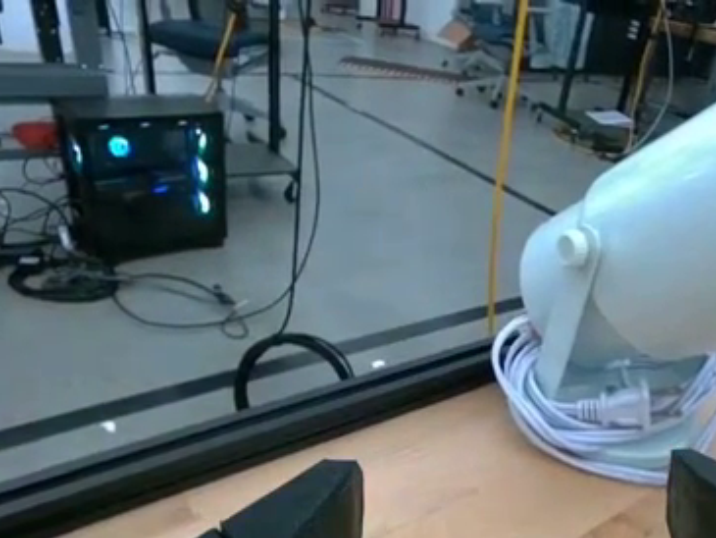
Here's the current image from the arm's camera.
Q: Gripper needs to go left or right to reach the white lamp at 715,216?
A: Right
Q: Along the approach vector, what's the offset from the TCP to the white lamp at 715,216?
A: About 5.8 in
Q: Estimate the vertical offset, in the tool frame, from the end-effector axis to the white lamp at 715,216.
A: Up 1.0 in
